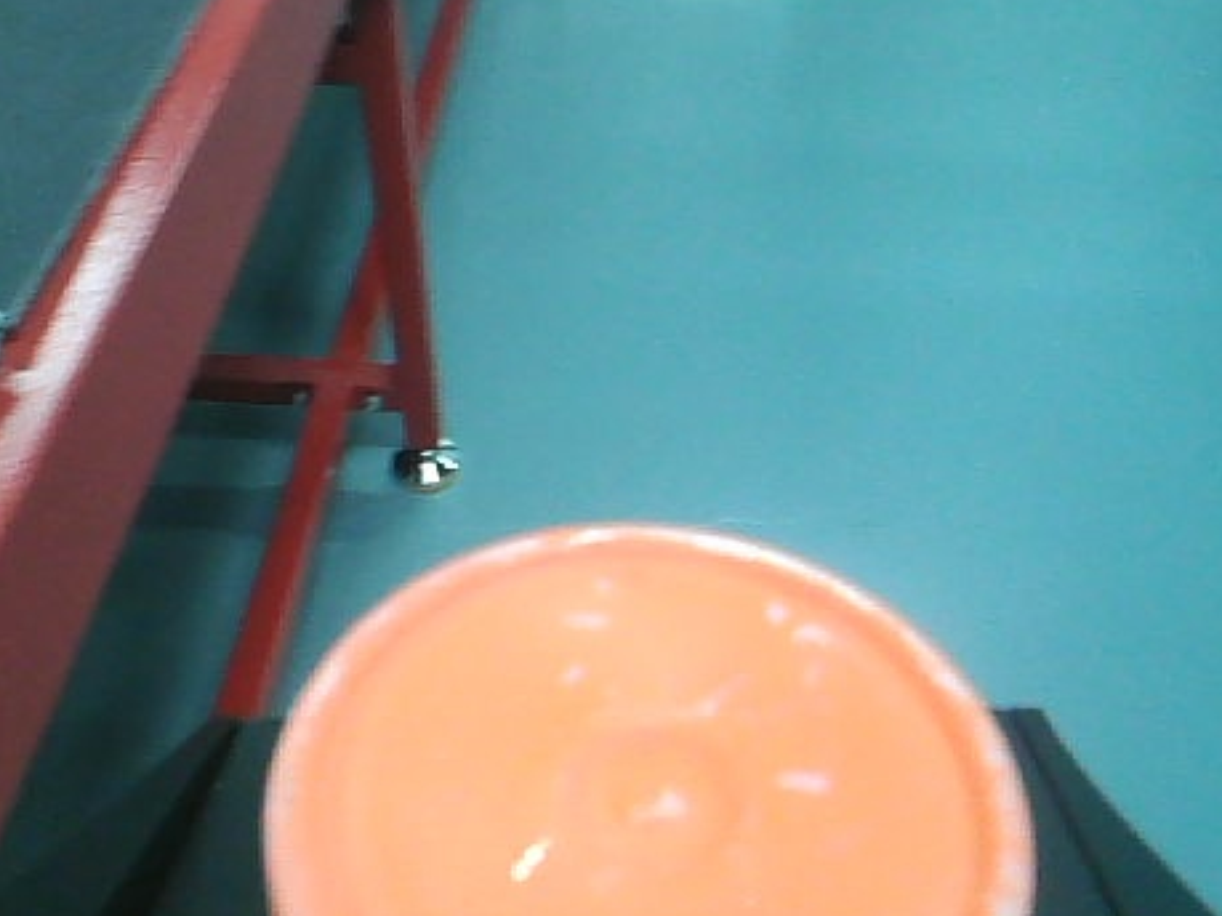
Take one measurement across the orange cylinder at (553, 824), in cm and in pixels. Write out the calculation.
Real size ≈ 5.3 cm
Edges: (267, 824), (1028, 824)
Apparent size = 1028 − 267 = 761 px
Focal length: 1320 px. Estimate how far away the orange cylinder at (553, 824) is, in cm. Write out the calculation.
Depth = focal length × real size / apparent size = 1320 × 5.3 / 761 = 9.2 cm
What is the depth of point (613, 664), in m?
0.103
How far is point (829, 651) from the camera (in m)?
0.103
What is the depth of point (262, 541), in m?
1.468
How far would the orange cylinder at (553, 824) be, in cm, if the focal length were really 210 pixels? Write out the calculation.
Depth = focal length × real size / apparent size = 210 × 5.3 / 761 = 1.5 cm
